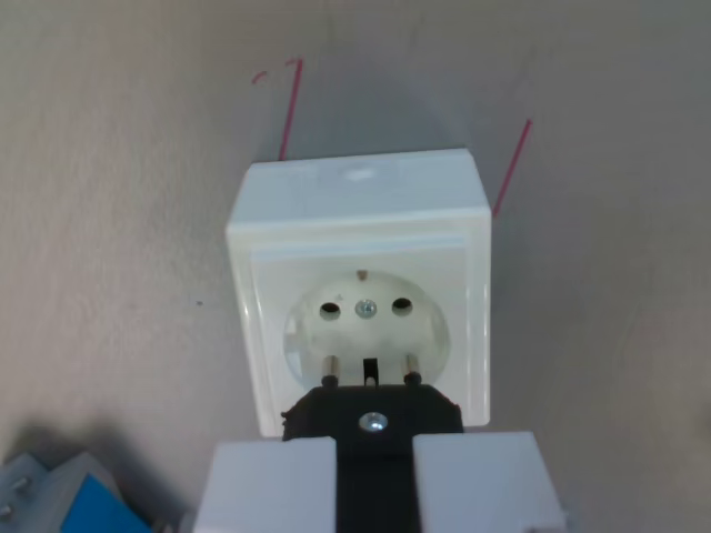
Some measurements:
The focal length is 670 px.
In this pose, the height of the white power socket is 2.0 inches.
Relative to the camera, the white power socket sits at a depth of 5.9 inches.
